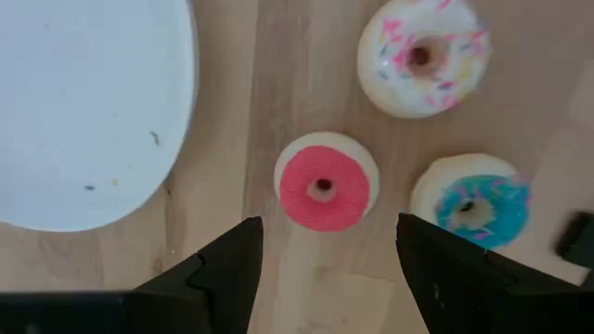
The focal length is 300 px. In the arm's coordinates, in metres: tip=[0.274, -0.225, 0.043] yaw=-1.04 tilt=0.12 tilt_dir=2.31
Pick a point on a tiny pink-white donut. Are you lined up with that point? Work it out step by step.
Tiny pink-white donut: at (327, 174)
Where the gripper would land: (329, 185)
Offset right in the image: about -0.001 m
Offset up in the image: about 0.006 m
Image right, in the arm's axes = (cos(yaw), sin(yaw)) = (cos(-1.04), sin(-1.04)) = (0.506, -0.862)
Image up, in the arm's axes = (-sin(yaw), cos(yaw)) = (0.862, 0.506)
Move = offset right * image right + offset up * image up = -0.001 * (0.506, -0.862) + 0.006 * (0.862, 0.506) = (0.005, 0.004) m
New position = tip + move = (0.274, -0.225) + (0.005, 0.004) = (0.279, -0.221) m
Distance to move = sqrt(0.005^2 + 0.004^2) = 0.006 m
Lined up (within 0.02 m)? 0.006 < 0.02, so yes
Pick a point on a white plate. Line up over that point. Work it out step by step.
White plate: at (99, 55)
Where the gripper would land: (329, 185)
Offset right in the image: about -0.115 m
Offset up in the image: about 0.056 m
Image right, in the arm's axes = (cos(yaw), sin(yaw)) = (cos(-1.04), sin(-1.04)) = (0.506, -0.862)
Image up, in the arm's axes = (-sin(yaw), cos(yaw)) = (0.862, 0.506)
Move = offset right * image right + offset up * image up = -0.115 * (0.506, -0.862) + 0.056 * (0.862, 0.506) = (-0.010, 0.127) m
New position = tip + move = (0.274, -0.225) + (-0.010, 0.127) = (0.264, -0.098) m
Distance to move = sqrt((-0.010)^2 + 0.127^2) = 0.127 m
Lined up to begin with (within 0.02 m)? 0.127 >= 0.02, so no
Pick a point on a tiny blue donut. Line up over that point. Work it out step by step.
Tiny blue donut: at (494, 195)
Where the gripper would land: (329, 185)
Offset right in the image: about 0.069 m
Offset up in the image: about 0.001 m
Image right, in the arm's axes = (cos(yaw), sin(yaw)) = (cos(-1.04), sin(-1.04)) = (0.506, -0.862)
Image up, in the arm's axes = (-sin(yaw), cos(yaw)) = (0.862, 0.506)
Move = offset right * image right + offset up * image up = 0.069 * (0.506, -0.862) + 0.001 * (0.862, 0.506) = (0.036, -0.059) m
New position = tip + move = (0.274, -0.225) + (0.036, -0.059) = (0.310, -0.284) m
Distance to move = sqrt(0.036^2 + (-0.059)^2) = 0.069 m
Lined up to begin with (within 0.02 m)? 0.069 >= 0.02, so no
